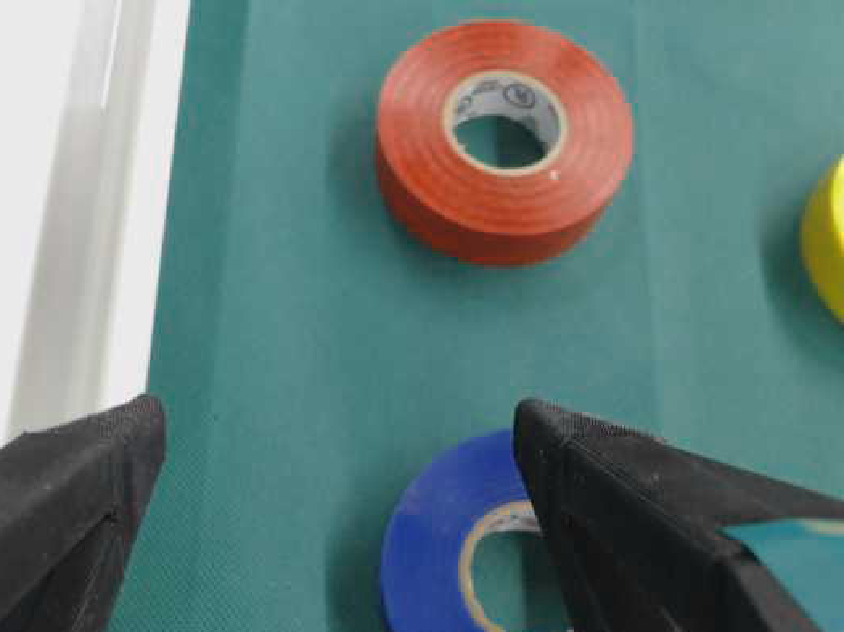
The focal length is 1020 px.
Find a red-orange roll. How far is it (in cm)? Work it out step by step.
Location: (481, 213)
Endpoints: (376, 143), (632, 143)
Span in pixels = 632 - 376 = 256 px
True span: about 7.4 cm
Depth = focal length * true span / span in pixels = 1020 * 7.4 / 256 = 29.5 cm
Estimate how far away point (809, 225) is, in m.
0.301
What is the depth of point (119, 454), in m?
0.142
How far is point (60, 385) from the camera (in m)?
0.276
